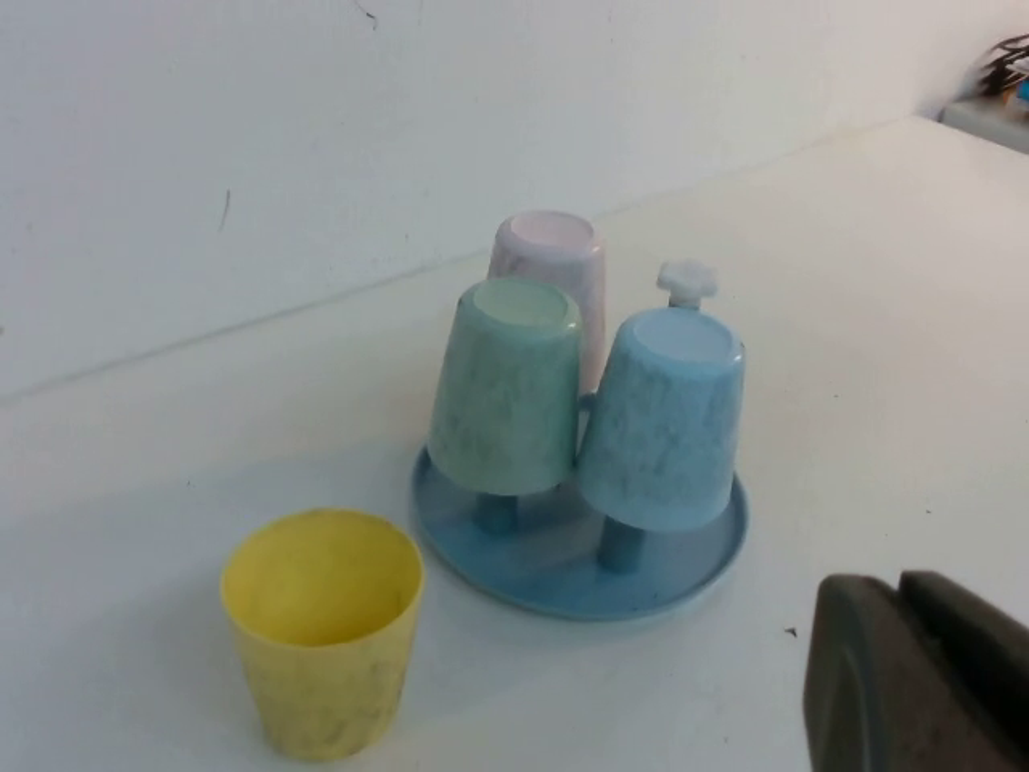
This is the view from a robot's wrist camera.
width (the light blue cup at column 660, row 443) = 2.6 in
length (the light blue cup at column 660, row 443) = 4.0 in
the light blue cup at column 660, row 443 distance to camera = 16.9 in
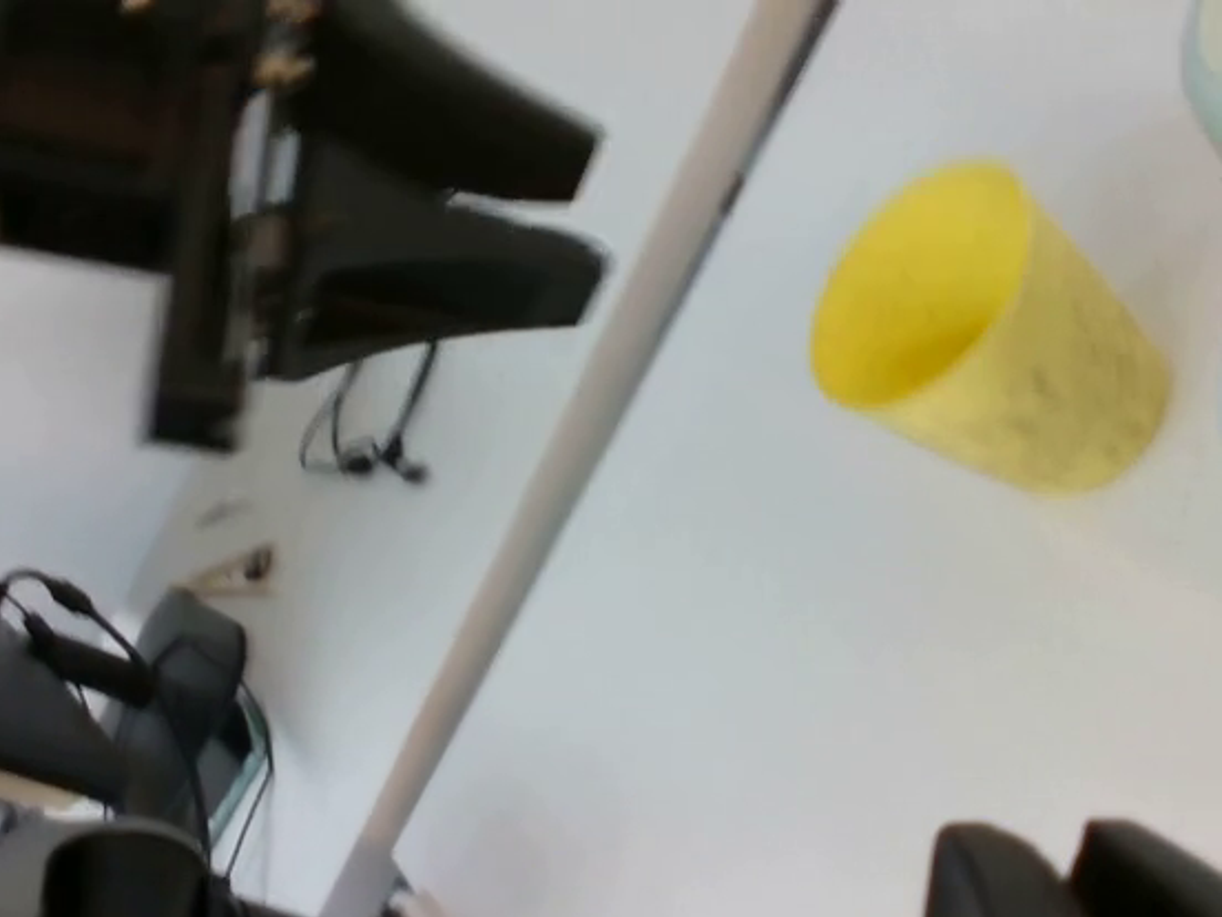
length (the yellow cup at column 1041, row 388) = 4.1 in
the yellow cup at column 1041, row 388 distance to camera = 14.6 in
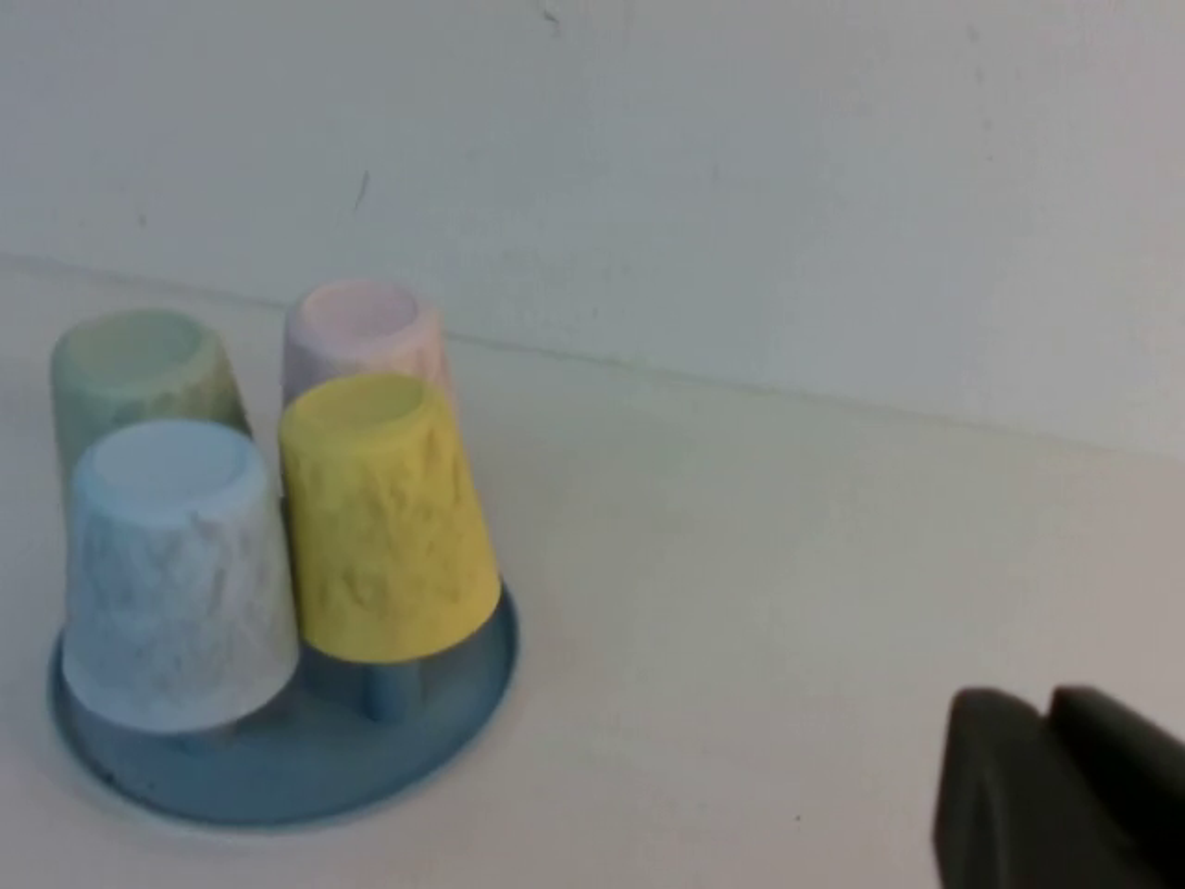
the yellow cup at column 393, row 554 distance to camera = 15.0 in
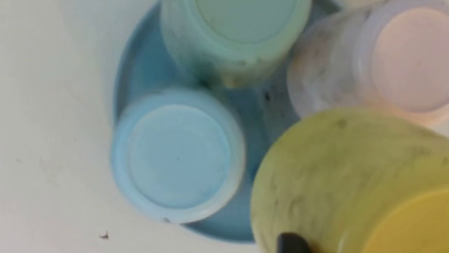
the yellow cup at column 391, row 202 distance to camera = 4.0 in
